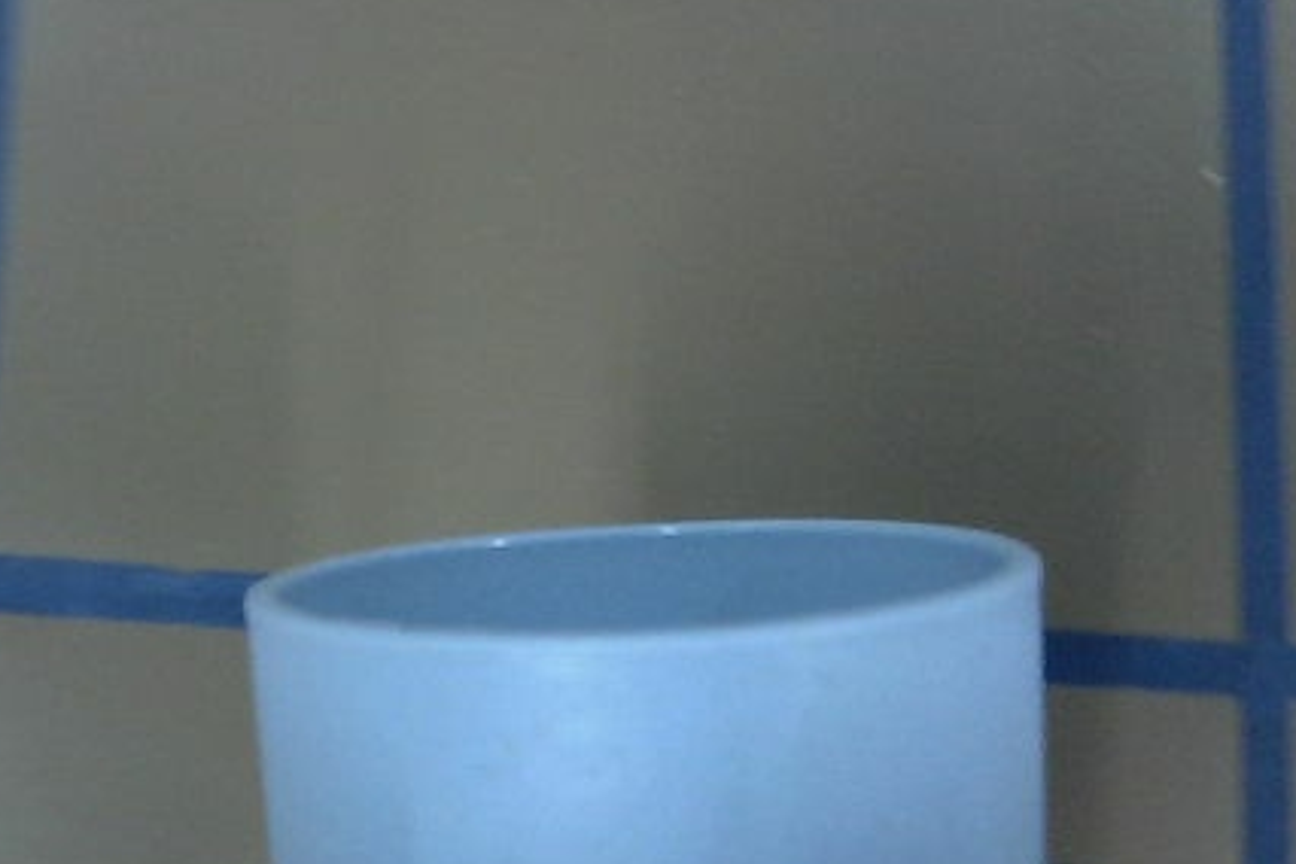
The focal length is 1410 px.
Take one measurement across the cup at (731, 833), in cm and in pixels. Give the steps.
Physical size ≈ 7.6 cm
Opposite edges: (269, 833), (1041, 833)
Size in pixels = 1041 - 269 = 772 px
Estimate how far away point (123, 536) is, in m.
0.23
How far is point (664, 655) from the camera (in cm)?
11.9
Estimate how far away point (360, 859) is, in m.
0.13
